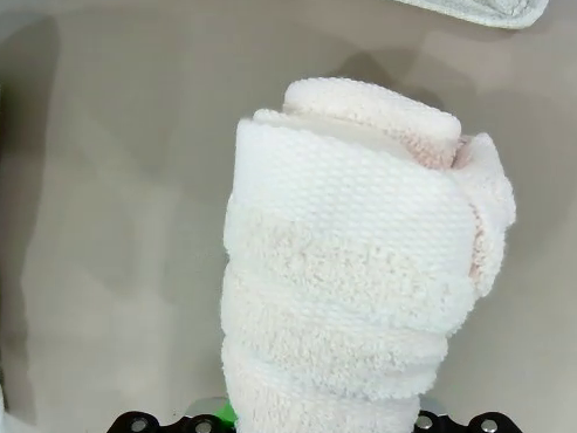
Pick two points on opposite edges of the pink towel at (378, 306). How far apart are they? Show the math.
True size ≈ 5.4 cm
Edges: (223, 286), (465, 318)
Apparent size = √((465 − 223)² + (318 − 286)²) = 244 px
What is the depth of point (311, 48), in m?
0.136
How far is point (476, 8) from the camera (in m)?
0.122
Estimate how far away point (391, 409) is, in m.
0.090
